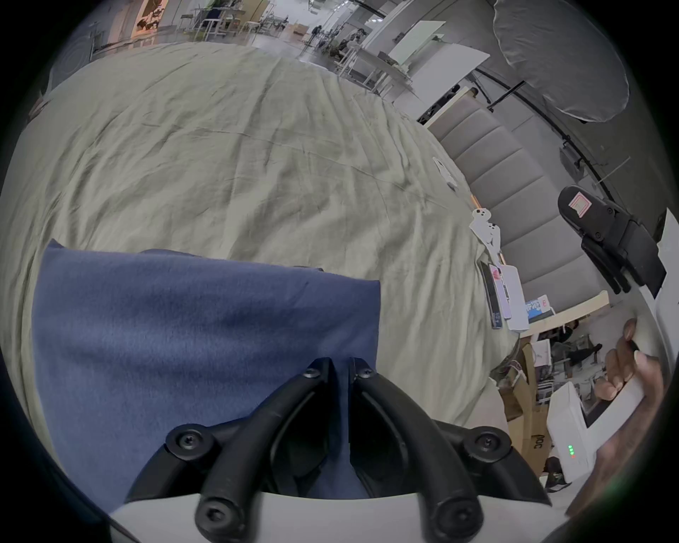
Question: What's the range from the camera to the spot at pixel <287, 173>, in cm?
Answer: 19.9 cm.

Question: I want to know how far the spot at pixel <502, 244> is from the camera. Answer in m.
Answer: 0.619 m.

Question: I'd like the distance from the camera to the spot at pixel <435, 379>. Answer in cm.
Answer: 19.6 cm.

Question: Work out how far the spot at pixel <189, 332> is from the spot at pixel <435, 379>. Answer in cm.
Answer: 24.0 cm.

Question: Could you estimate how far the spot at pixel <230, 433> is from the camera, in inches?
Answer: 1.9 in.

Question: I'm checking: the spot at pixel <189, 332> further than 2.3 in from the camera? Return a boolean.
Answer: True

